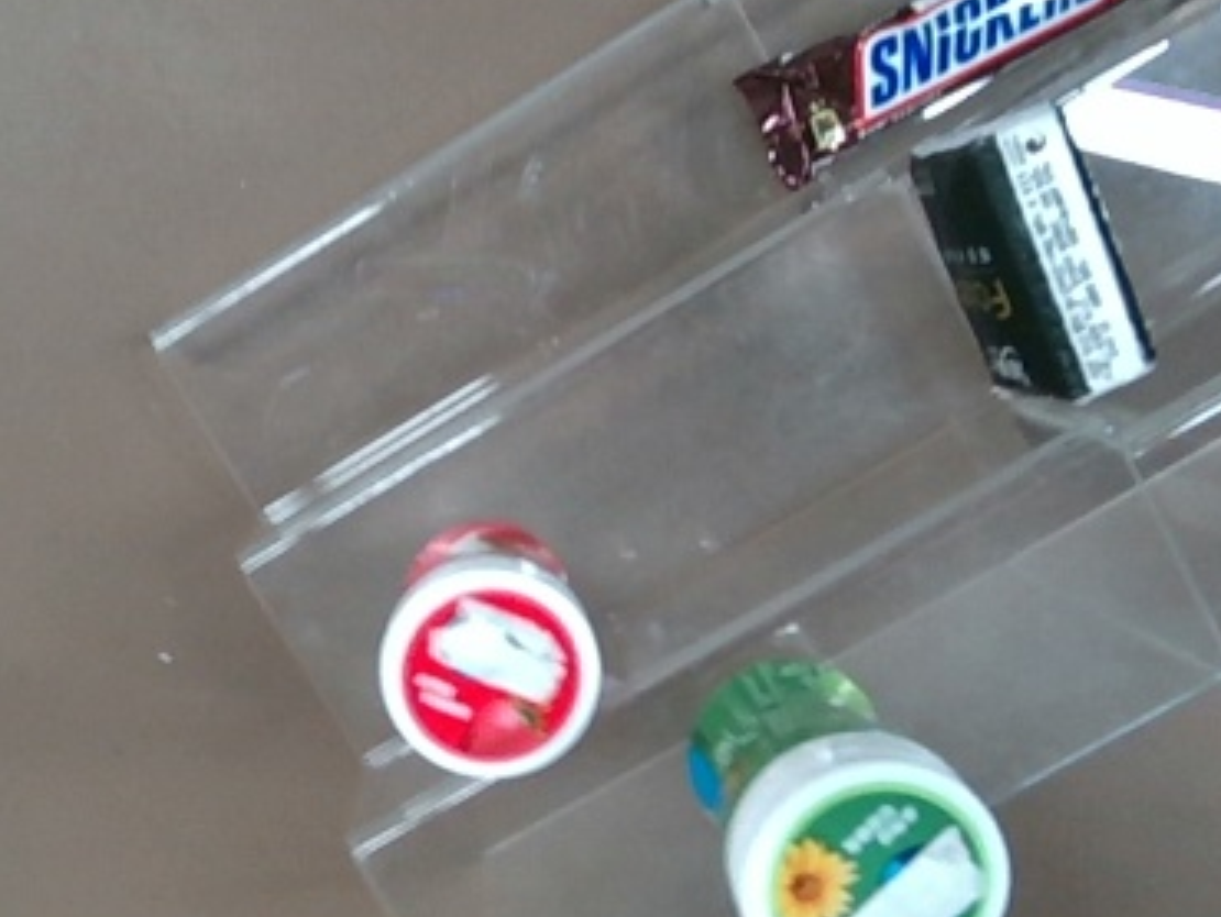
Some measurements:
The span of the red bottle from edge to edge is 5.7 centimetres.
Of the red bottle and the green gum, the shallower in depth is the green gum.
